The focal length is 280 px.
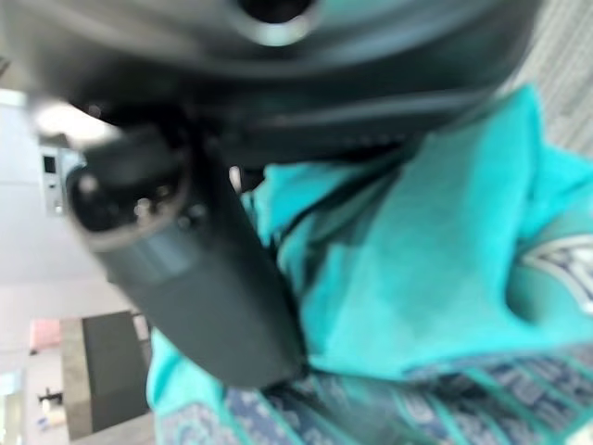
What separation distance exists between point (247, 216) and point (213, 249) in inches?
0.55

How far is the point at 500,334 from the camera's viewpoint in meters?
0.065

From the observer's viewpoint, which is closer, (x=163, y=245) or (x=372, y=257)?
(x=163, y=245)

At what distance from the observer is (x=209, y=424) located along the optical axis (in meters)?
0.091

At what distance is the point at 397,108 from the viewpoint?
5.9 centimetres

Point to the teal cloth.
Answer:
(416, 250)

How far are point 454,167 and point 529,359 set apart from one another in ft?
0.185

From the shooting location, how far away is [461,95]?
0.059 metres

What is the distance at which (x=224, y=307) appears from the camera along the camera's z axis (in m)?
0.070

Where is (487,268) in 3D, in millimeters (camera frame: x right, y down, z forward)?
(48, 9, 70)

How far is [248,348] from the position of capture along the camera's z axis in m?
0.078

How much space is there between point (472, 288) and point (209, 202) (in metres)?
0.066

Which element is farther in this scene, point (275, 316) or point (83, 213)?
point (275, 316)

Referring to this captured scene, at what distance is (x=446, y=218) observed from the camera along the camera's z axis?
0.263 feet

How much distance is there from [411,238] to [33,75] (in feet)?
0.301

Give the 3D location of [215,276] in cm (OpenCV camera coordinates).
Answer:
(-1.8, 1.0, 6.5)

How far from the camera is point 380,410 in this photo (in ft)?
0.269
